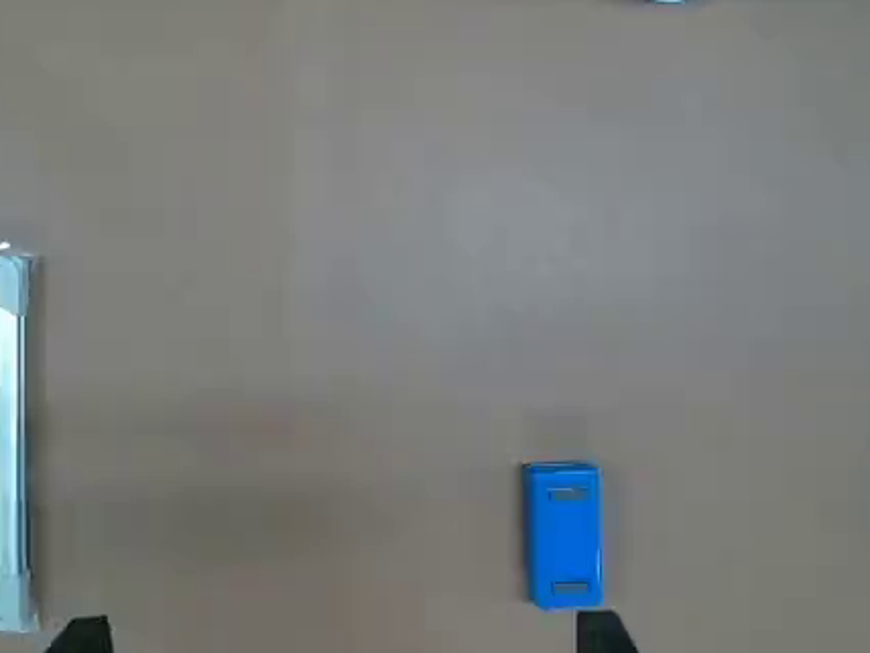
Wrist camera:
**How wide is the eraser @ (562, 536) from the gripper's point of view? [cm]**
6.2cm

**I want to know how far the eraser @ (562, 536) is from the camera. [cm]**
59.9cm

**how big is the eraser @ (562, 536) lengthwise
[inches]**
4.5in

